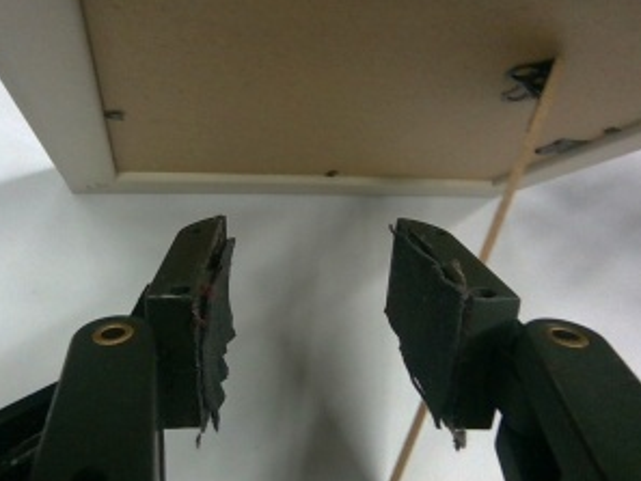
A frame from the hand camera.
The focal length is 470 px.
<question>What's nearer the camera in this picture, the spot at column 305, row 193 or the spot at column 413, row 31?</question>
<answer>The spot at column 413, row 31</answer>
<question>What's nearer the camera in this picture, the spot at column 96, row 240 or the spot at column 307, row 203?</question>
<answer>The spot at column 96, row 240</answer>
<question>What's nearer the camera in this picture, the spot at column 551, row 37 or the spot at column 266, row 182?</question>
<answer>The spot at column 551, row 37</answer>
<question>camera to the spot at column 117, row 201 distance pls</question>
<answer>22.6 cm</answer>
<question>How much distance lies between the spot at column 413, row 31 and the spot at column 266, row 182, point to point?</question>
<answer>12.8 cm</answer>
<question>Judging from the image, how far is the spot at column 117, row 201 from the spot at column 96, row 240?</question>
<answer>2.5 cm</answer>
<question>How much distance lies between the spot at column 307, row 203 and the spot at column 551, row 37, point to point?</question>
<answer>14.9 cm</answer>
